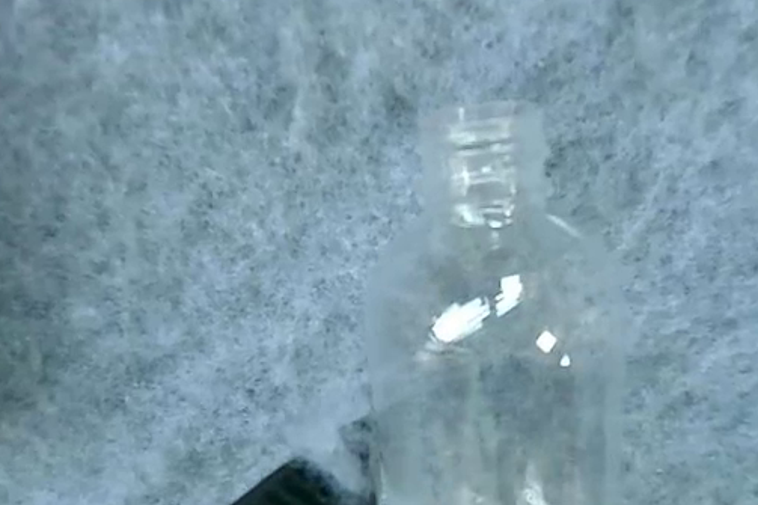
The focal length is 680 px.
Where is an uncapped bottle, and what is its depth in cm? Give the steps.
Pixel: (495, 397)
Opposite edges: (371, 400), (620, 400)
Size in pixels = 620 - 371 = 249 px
Real size ~ 4.9 cm
Distance = focal length * real size / size in pixels = 680 * 4.9 / 249 = 13.4 cm
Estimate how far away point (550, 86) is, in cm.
11.1
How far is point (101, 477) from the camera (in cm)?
14.8
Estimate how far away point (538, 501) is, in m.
0.137
